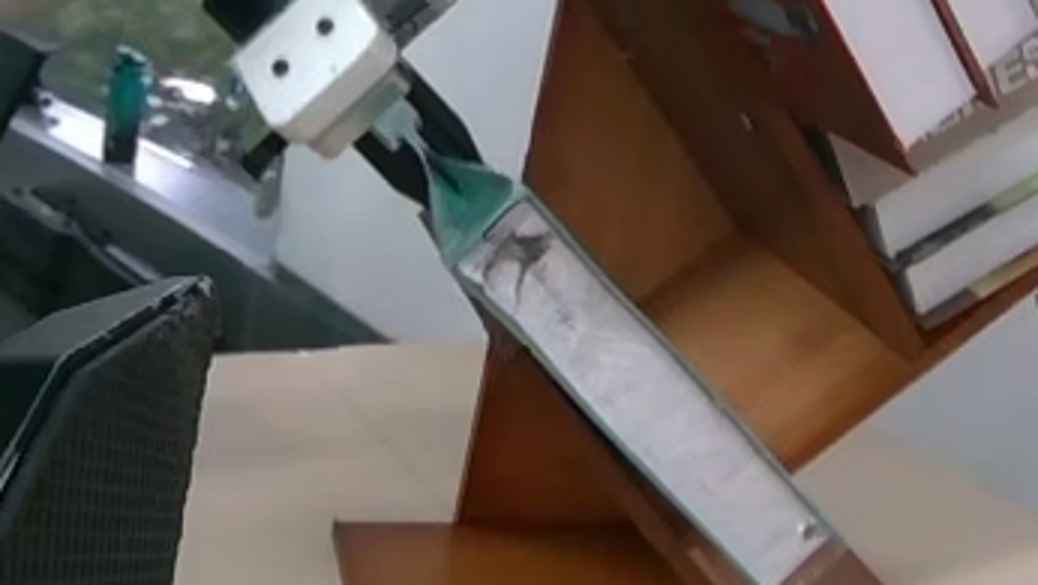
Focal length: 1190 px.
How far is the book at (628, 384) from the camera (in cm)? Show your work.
Real size ≈ 19.0 cm
Endpoints: (426, 161), (807, 581)
Size in pixels = √((807 - 426)² + (581 - 161)²) = 567 px
Distance from the camera = focal length · real size / size in pixels = 1190 · 19.0 / 567 = 39.9 cm
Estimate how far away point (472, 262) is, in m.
0.379
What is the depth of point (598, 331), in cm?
38.1
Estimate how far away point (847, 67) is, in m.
0.333
